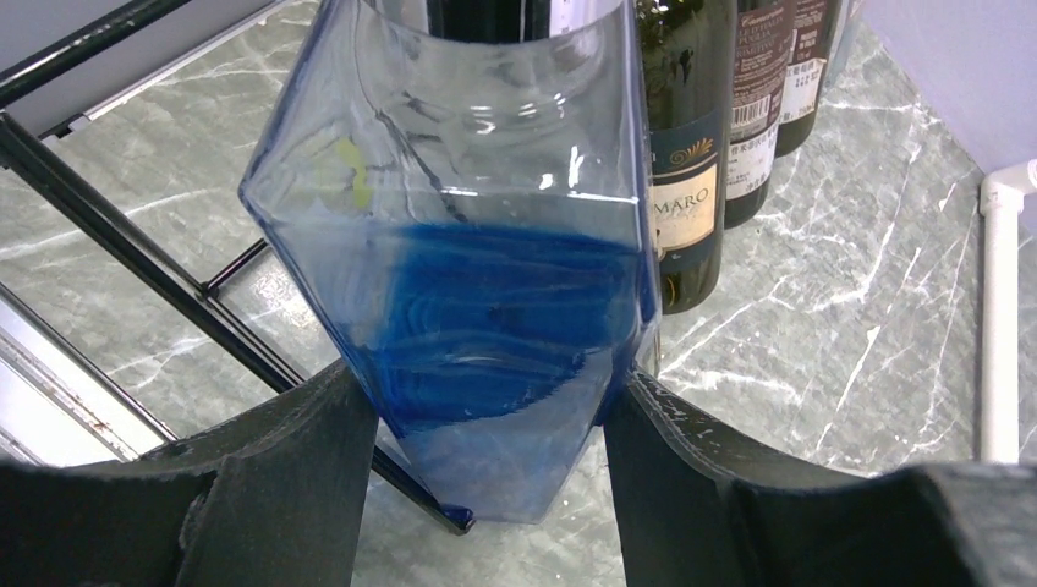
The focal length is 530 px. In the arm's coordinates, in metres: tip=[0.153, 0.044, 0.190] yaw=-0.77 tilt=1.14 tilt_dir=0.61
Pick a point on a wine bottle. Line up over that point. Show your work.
Wine bottle: pixel (685, 27)
Going straight down, the gripper lands at: (389, 386)
Error right in the picture ≈ 0.085 m
Error up in the picture ≈ 0.144 m
Picture right, in the arm's axes = (cos(yaw), sin(yaw)) = (cos(-0.77), sin(-0.77)) = (0.718, -0.696)
Picture up, in the arm's axes = (-sin(yaw), cos(yaw)) = (0.696, 0.718)
Move = error right · picture right + error up · picture up = 0.085 · (0.718, -0.696) + 0.144 · (0.696, 0.718) = (0.161, 0.044) m
New position = tip + move = (0.153, 0.044) + (0.161, 0.044) = (0.314, 0.088) m
Length of the move = √(0.161² + 0.044²) = 0.167 m
Already lined up (within 0.02 m)? 0.167 ≥ 0.02, so no
